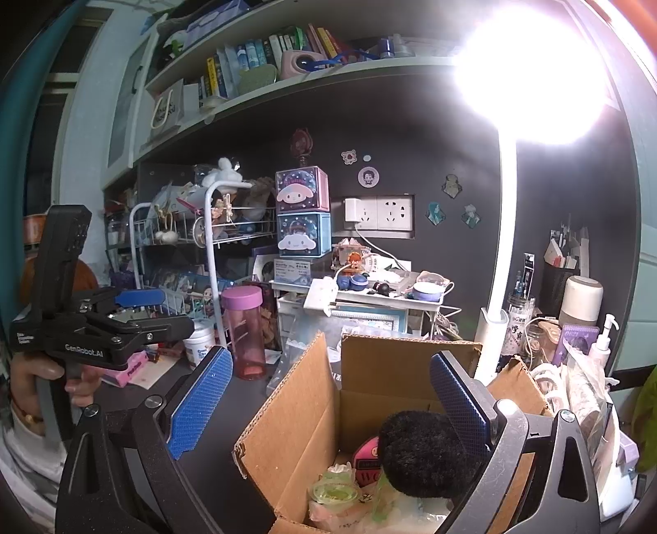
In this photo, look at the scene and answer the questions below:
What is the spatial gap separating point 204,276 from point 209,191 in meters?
0.219

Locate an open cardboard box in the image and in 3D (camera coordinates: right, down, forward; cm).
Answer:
(299, 415), at (-2.1, 9.9, 16.6)

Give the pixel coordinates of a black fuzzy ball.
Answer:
[423, 452]

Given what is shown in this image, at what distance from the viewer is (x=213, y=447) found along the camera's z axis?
0.266 metres

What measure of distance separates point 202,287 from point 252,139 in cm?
40.0

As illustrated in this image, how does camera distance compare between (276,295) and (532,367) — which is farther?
(276,295)

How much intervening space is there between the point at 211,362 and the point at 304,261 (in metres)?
0.392

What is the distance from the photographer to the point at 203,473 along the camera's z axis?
21.9cm

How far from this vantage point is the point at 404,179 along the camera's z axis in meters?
0.513

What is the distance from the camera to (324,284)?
42.6 cm

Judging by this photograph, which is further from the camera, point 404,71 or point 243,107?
point 243,107

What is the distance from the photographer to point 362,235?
0.598m

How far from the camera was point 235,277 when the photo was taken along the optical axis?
72.2 centimetres

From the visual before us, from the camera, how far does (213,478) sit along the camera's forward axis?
215 mm

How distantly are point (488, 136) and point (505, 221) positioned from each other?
0.842ft

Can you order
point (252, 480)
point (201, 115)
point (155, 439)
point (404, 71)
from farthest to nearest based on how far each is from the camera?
1. point (201, 115)
2. point (404, 71)
3. point (252, 480)
4. point (155, 439)

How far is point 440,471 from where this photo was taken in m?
0.108

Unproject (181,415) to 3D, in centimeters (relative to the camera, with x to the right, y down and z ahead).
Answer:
(-5.0, 4.6, 6.7)

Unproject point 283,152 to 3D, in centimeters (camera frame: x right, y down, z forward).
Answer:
(-11.8, -33.9, 60.4)
